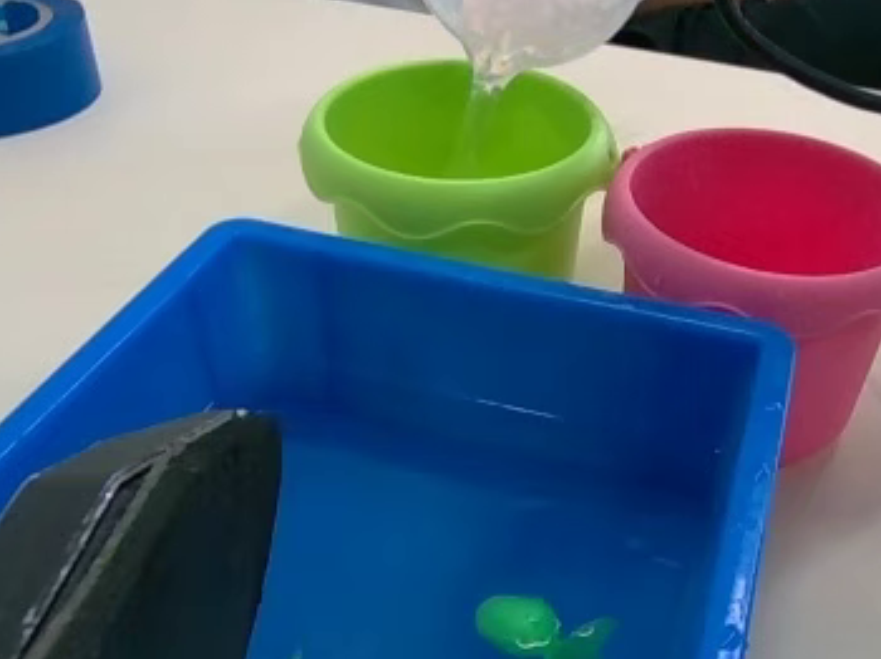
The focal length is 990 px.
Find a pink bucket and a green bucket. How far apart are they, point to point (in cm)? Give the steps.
Pink bucket: at (789, 230), depth ≈ 39.4 cm
Green bucket: at (386, 139), depth ≈ 40.7 cm
Difference in the image plane ≈ 16.7 cm
Depth difference = 40.7 - 39.4 = 1.3 cm
Total distance = √(difference in the image plane² + depth difference²) = √(16.7² + 1.3²) = 16.8 cm
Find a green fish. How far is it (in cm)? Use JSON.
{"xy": [519, 625], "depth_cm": 27.0}
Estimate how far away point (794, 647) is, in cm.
30.5
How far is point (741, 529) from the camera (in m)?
0.238
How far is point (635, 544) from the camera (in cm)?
31.8
